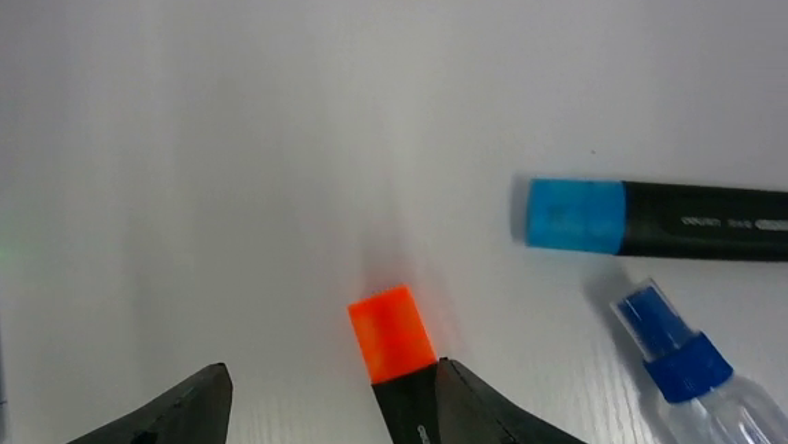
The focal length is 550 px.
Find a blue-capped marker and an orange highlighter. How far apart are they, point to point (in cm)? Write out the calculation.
Blue-capped marker: at (658, 220), depth ≈ 18.7 cm
Orange highlighter: at (407, 408), depth ≈ 20.4 cm
Gap across the image ≈ 11.0 cm
Depth gap = 20.4 − 18.7 = 1.7 cm
Distance = √(gap across the image² + depth gap²) = √(11.0² + 1.7²) = 11.1 cm
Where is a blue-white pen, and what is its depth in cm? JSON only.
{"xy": [703, 388], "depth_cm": 17.4}
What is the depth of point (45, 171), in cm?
25.6
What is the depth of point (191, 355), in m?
0.236
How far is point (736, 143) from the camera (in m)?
0.197
